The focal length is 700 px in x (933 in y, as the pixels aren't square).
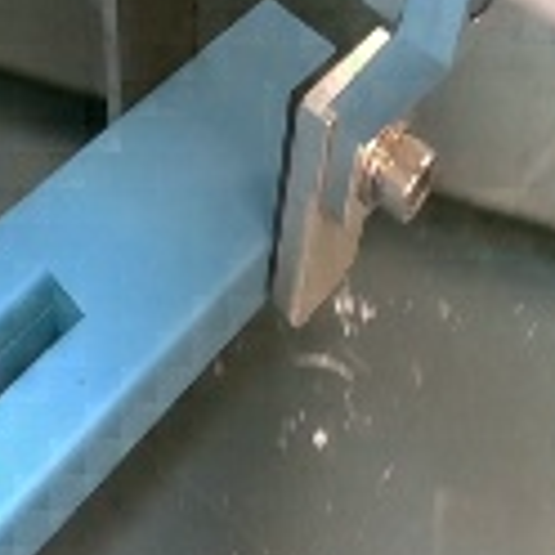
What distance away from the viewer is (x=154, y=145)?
15.4 cm

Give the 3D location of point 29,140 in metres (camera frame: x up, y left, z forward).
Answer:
(0.030, 0.072, 0.198)

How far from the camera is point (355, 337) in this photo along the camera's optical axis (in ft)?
0.587

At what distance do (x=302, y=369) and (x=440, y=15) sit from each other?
0.081 meters

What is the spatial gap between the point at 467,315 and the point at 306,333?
42 mm

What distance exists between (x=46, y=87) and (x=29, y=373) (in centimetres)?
9.7

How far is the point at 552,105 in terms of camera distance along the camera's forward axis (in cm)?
18.6

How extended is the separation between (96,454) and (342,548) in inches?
2.27

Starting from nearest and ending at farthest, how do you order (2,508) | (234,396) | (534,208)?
1. (2,508)
2. (234,396)
3. (534,208)

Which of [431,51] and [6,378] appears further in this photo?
[6,378]

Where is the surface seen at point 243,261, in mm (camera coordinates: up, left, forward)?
(2, 7, 144)

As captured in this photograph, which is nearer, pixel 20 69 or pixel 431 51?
pixel 431 51

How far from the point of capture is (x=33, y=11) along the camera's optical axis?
0.195 metres

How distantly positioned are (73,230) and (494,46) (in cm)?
11.1

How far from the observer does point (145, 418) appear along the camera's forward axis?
0.443 feet

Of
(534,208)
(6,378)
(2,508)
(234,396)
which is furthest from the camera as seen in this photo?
(534,208)

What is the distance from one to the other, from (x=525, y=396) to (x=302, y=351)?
5.4 centimetres

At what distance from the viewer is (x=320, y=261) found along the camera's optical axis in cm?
14.4

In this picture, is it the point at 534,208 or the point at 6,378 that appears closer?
the point at 6,378

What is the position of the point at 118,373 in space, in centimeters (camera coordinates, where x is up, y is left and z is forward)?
(-1.3, 2.9, 12.7)

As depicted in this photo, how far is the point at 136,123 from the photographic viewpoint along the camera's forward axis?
0.157m

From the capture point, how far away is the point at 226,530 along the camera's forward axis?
15.1cm

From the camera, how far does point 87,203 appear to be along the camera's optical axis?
145 mm
